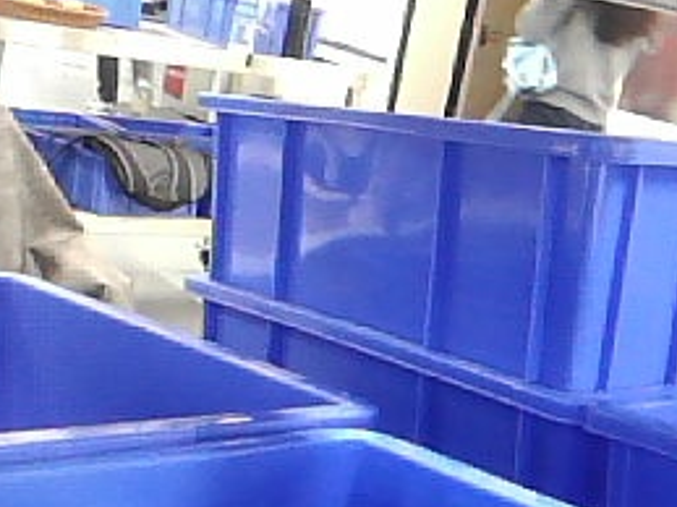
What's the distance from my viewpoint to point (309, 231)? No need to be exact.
94cm.
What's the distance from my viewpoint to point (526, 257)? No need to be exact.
78cm.
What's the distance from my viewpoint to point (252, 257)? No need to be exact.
99cm.
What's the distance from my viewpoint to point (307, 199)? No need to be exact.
94cm.
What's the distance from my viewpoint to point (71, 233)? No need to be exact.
202cm.
